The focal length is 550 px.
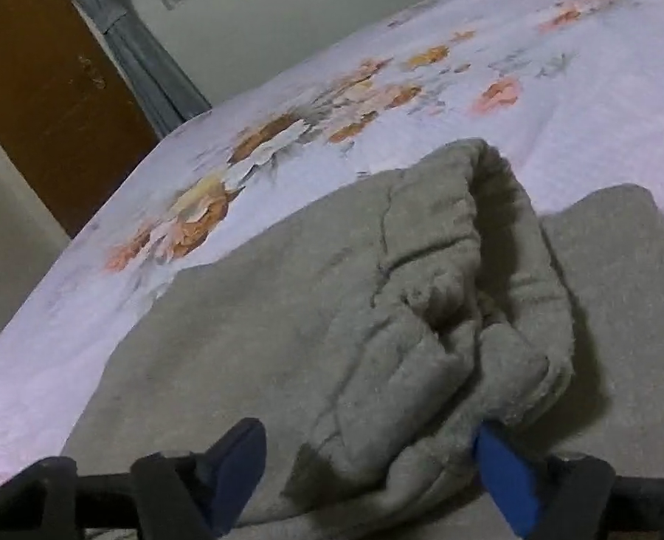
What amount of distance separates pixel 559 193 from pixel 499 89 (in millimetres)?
205

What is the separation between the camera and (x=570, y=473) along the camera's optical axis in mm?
85

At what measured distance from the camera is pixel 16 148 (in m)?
2.36

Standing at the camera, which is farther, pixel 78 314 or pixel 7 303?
pixel 7 303

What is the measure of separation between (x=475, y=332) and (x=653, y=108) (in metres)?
0.26

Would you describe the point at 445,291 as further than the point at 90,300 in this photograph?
No

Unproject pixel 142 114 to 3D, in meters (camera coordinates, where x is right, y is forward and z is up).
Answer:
(-0.800, 2.151, 0.652)

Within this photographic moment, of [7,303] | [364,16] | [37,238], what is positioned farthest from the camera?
[37,238]

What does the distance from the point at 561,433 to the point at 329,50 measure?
3.828 feet

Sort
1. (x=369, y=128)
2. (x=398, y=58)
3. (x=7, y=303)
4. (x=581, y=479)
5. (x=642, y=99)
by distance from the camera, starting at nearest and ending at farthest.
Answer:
(x=581, y=479)
(x=642, y=99)
(x=369, y=128)
(x=398, y=58)
(x=7, y=303)

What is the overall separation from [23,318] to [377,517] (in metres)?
0.82

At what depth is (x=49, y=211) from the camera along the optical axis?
2.55 metres

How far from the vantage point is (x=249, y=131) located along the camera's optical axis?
2.906 feet

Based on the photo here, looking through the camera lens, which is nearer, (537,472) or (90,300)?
(537,472)

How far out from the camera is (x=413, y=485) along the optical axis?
135 mm

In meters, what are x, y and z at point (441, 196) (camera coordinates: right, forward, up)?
(0.038, 0.189, 0.026)

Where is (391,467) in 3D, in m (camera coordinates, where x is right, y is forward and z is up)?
(0.015, 0.140, -0.053)

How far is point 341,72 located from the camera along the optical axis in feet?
2.84

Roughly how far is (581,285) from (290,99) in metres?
0.82

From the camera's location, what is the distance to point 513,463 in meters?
0.10

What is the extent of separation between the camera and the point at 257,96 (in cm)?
118.4

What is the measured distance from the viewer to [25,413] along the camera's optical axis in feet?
1.61

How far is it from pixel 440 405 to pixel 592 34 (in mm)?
446
